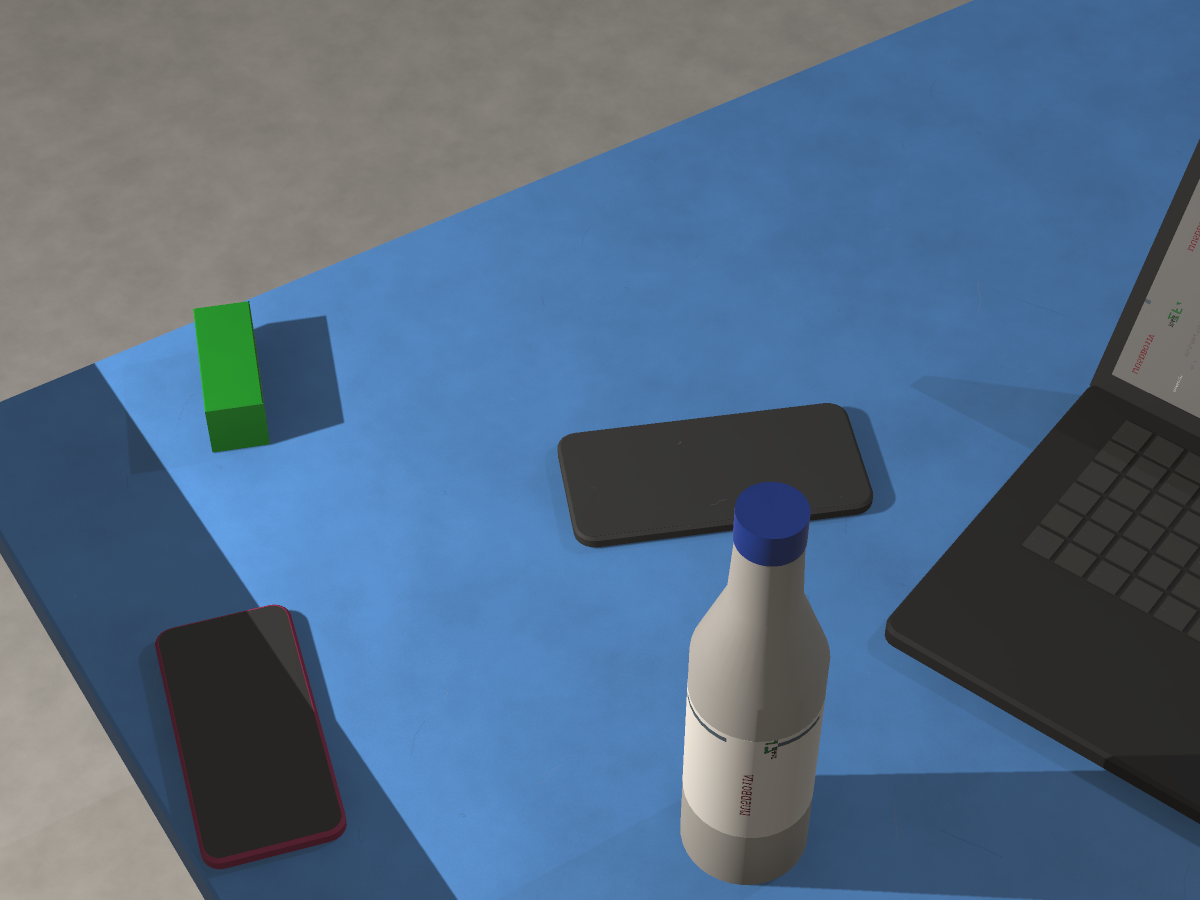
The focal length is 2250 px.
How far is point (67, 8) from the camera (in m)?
2.884
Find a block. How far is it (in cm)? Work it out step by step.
Position in the image: (230, 377)
Edges: (201, 380), (259, 372)
Size in the image = √((259 − 201)² + (380 − 372)²) = 59 px
True size ≈ 3.1 cm
Depth = focal length × true size / size in the image = 2250 × 3.1 / 59 = 118.2 cm
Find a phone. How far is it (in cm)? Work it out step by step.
Position in the image: (707, 472)
Edges: (565, 492), (860, 455)
Size in the image = √((860 − 565)² + (492 − 455)²) = 297 px
True size ≈ 16.0 cm
Depth = focal length × true size / size in the image = 2250 × 16.0 / 297 = 121.2 cm
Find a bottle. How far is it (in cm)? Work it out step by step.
Position in the image: (755, 700)
Edges: (688, 679), (826, 687)
Size in the image = √((826 − 688)² + (687 − 679)²) = 138 px
True size ≈ 5.8 cm
Depth = focal length × true size / size in the image = 2250 × 5.8 / 138 = 94.6 cm
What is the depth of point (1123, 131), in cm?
140.4
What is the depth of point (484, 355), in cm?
127.1
